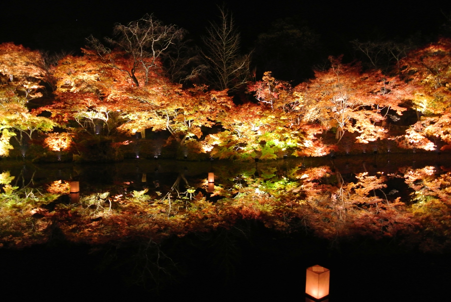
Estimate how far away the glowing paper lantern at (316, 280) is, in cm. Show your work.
Opposite edges: (317, 264), (317, 299)
True size ≈ 37.1 cm
Size in the image = 299 - 264 = 35 px
Focal length ≈ 300 px
Distance from the camera = focal length × true size / size in the image = 300 × 37.1 / 35 = 318.0 cm
